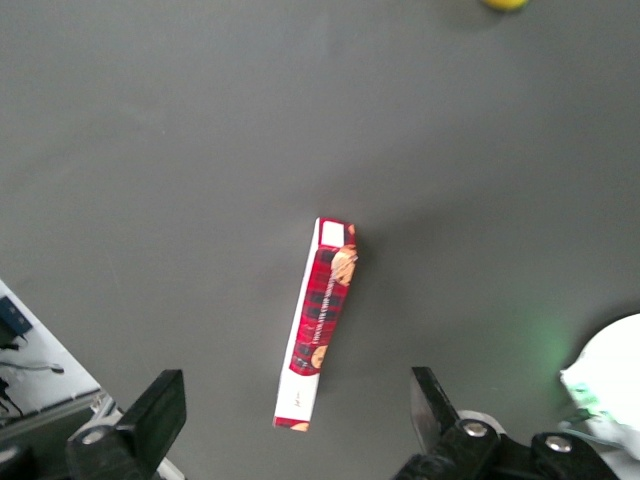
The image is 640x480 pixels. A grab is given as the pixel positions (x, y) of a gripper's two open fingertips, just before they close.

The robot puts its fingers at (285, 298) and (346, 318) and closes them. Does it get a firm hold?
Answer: Yes

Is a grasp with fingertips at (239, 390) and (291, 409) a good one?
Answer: No

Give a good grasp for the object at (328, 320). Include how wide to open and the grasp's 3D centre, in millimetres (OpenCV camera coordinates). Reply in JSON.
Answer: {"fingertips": [[284, 331], [334, 339]], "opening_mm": 56, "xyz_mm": [-15, 99, 429]}

